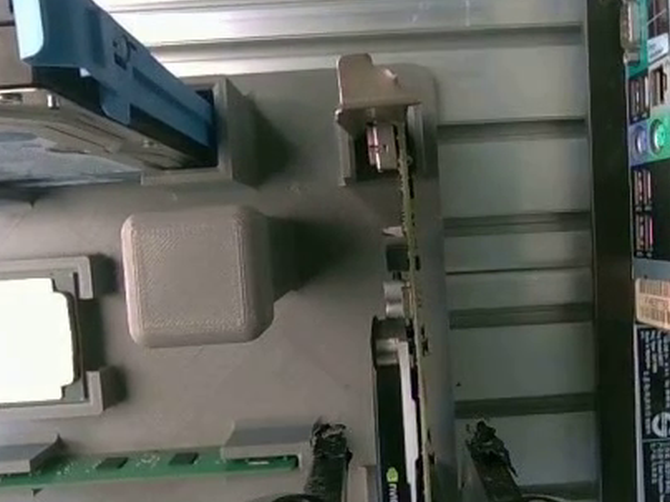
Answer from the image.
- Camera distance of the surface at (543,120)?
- 10.8 inches.
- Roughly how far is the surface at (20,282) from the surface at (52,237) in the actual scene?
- 0.9 inches.
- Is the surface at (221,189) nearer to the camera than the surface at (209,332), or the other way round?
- The surface at (209,332).
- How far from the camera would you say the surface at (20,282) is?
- 10.5 inches.
